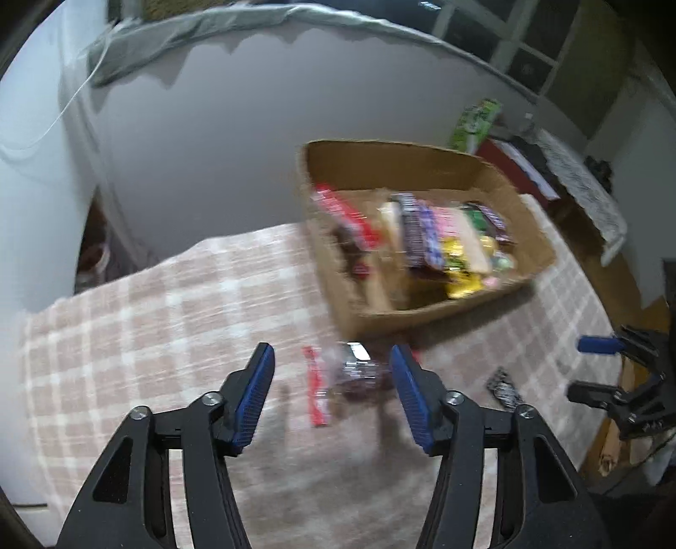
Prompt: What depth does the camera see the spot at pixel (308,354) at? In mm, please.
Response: Measured from the camera, the spot at pixel (308,354) is 180 millimeters away.

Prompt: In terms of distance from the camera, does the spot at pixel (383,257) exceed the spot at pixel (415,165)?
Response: No.

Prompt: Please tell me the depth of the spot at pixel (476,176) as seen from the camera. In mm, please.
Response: From where the picture was taken, the spot at pixel (476,176) is about 296 millimeters away.

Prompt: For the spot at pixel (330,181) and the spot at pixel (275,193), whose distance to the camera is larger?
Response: Of the spot at pixel (330,181) and the spot at pixel (275,193), the one farther from the camera is the spot at pixel (275,193).

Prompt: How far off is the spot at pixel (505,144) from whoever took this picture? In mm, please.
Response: The distance from the camera to the spot at pixel (505,144) is 697 millimeters.

